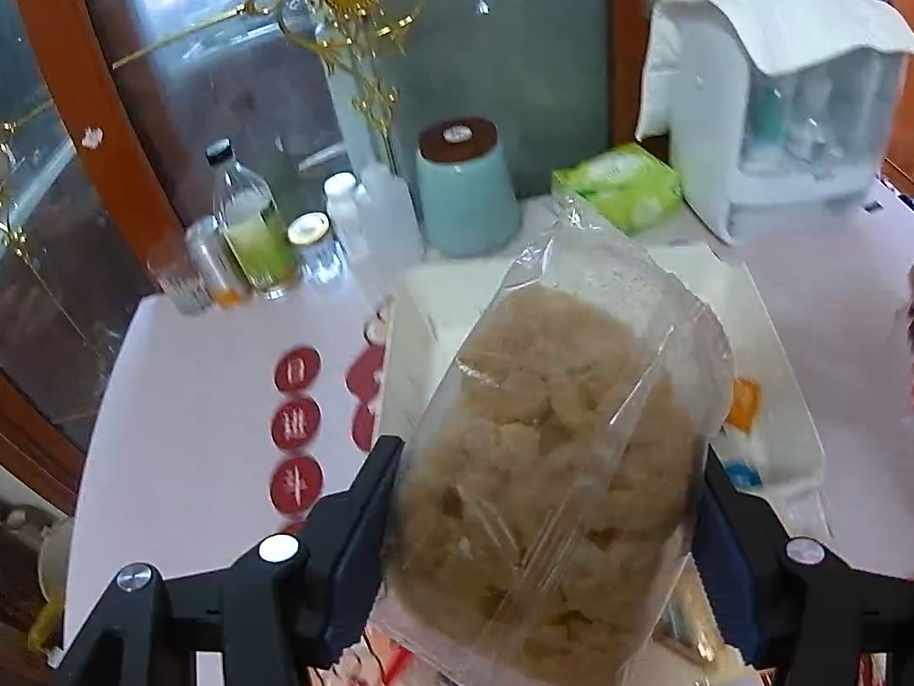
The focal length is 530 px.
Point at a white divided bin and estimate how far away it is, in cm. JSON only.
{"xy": [415, 360], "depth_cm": 46.5}
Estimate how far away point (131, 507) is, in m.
0.398
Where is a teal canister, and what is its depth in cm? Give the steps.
Position in the image: (466, 189)
Edges: (418, 196), (511, 179)
Size in the image = √((511 - 418)² + (196 - 179)²) = 95 px
Physical size ≈ 10.4 cm
Depth = focal length · physical size / size in the image = 530 · 10.4 / 95 = 58.0 cm
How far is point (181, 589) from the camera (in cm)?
6.4
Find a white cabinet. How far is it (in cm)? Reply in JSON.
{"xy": [787, 112], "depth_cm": 49.3}
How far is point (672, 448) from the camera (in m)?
0.098
